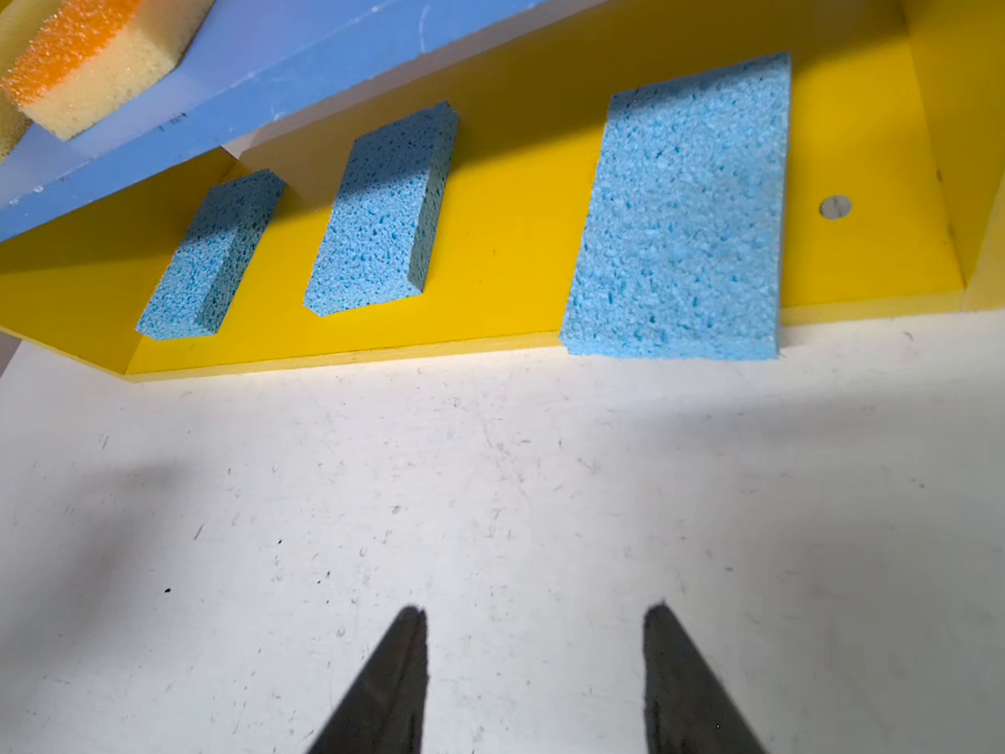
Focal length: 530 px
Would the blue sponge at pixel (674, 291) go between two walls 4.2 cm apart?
no
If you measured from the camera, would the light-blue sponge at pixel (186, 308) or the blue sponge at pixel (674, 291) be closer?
the blue sponge
